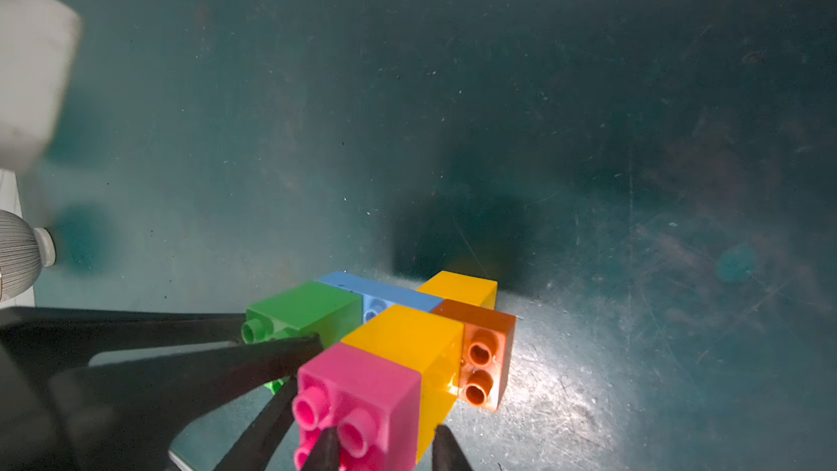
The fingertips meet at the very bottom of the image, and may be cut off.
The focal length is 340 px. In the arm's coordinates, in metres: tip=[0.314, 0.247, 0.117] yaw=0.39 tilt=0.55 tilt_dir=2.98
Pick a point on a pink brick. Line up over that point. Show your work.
Pink brick: pixel (358, 396)
Spot straight below the gripper: (377, 450)
Gap right in the picture ≈ -0.001 m
Gap up in the picture ≈ 0.020 m
Picture right, in the arm's axes = (cos(yaw), sin(yaw)) = (cos(0.39), sin(0.39)) = (0.925, 0.380)
Picture up, in the arm's axes = (-sin(yaw), cos(yaw)) = (-0.380, 0.925)
Move = gap right × picture right + gap up × picture up = -0.001 × (0.925, 0.380) + 0.020 × (-0.380, 0.925) = (-0.009, 0.018) m
Target = tip + move = (0.314, 0.247) + (-0.009, 0.018) = (0.305, 0.265) m
Length of the move = √((-0.009)² + 0.018²) = 0.02012 m
Lined up already (within 0.02 m)? 0.02012 ≥ 0.02, so no
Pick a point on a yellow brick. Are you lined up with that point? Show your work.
Yellow brick: pixel (455, 287)
Spot straight below the gripper: (377, 450)
Gap right in the picture ≈ -0.001 m
Gap up in the picture ≈ 0.025 m
Picture right, in the arm's axes = (cos(yaw), sin(yaw)) = (cos(0.39), sin(0.39)) = (0.925, 0.380)
Picture up, in the arm's axes = (-sin(yaw), cos(yaw)) = (-0.380, 0.925)
Move = gap right × picture right + gap up × picture up = -0.001 × (0.925, 0.380) + 0.025 × (-0.380, 0.925) = (-0.010, 0.023) m
Target = tip + move = (0.314, 0.247) + (-0.010, 0.023) = (0.304, 0.270) m
Length of the move = √((-0.010)² + 0.023²) = 0.025 m
Lined up (within 0.02 m)? 0.025 ≥ 0.02, so no
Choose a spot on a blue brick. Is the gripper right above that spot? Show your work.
Blue brick: pixel (381, 295)
Spot straight below the gripper: (377, 450)
Gap right in the picture ≈ -0.027 m
Gap up in the picture ≈ 0.024 m
Picture right, in the arm's axes = (cos(yaw), sin(yaw)) = (cos(0.39), sin(0.39)) = (0.925, 0.380)
Picture up, in the arm's axes = (-sin(yaw), cos(yaw)) = (-0.380, 0.925)
Move = gap right × picture right + gap up × picture up = -0.027 × (0.925, 0.380) + 0.024 × (-0.380, 0.925) = (-0.034, 0.012) m
Target = tip + move = (0.314, 0.247) + (-0.034, 0.012) = (0.280, 0.259) m
Length of the move = √((-0.034)² + 0.012²) = 0.036 m
Lined up (within 0.02 m)? 0.036 ≥ 0.02, so no
